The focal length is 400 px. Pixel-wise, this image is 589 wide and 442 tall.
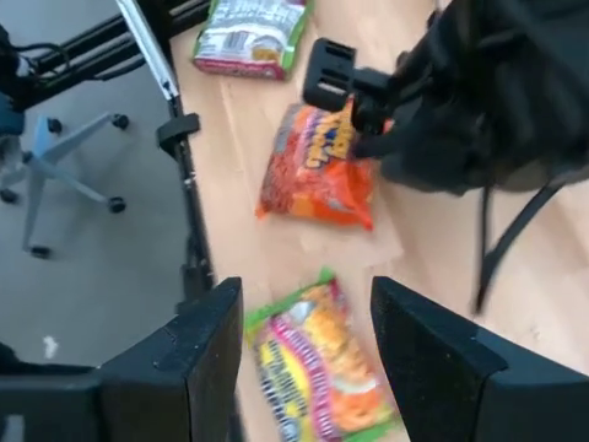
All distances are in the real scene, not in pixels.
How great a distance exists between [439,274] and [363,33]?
301mm

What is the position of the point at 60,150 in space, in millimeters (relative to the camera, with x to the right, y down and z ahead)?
(-989, -298, 1628)

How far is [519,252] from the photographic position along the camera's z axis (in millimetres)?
362

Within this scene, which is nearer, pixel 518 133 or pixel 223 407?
pixel 223 407

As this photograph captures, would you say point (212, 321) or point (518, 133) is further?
point (518, 133)

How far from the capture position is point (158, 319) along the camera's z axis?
4.561 ft

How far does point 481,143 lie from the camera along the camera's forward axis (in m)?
0.230

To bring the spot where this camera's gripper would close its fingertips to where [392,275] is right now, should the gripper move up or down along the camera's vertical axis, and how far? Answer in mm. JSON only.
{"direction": "down", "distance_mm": 33}

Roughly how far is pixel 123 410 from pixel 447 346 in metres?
0.054

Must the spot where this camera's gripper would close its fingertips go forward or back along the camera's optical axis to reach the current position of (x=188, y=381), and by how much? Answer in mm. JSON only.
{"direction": "back", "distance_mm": 53}

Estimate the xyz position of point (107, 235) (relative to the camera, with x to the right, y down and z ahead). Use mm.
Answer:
(-754, 57, 1563)

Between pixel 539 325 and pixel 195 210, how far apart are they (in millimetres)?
360

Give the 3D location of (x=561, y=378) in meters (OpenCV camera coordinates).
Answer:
(0.038, 0.023, 0.058)

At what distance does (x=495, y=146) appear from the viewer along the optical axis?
0.219 m

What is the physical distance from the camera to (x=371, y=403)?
0.328 m

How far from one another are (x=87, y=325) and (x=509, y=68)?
1.609 metres

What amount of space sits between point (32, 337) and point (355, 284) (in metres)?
1.610

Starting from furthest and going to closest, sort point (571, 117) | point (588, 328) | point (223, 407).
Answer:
point (588, 328), point (571, 117), point (223, 407)

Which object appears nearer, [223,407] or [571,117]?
[223,407]

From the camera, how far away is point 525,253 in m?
0.361

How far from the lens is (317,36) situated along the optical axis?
0.503m

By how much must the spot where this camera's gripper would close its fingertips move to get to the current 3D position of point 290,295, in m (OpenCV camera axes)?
(-0.010, 0.056, 0.291)

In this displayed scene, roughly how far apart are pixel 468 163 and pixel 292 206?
0.191 metres

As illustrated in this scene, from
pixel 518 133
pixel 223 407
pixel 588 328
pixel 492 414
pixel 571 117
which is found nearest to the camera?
pixel 492 414

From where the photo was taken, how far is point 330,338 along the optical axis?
1.139ft

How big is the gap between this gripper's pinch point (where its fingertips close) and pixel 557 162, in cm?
15.1

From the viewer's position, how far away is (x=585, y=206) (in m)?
0.360
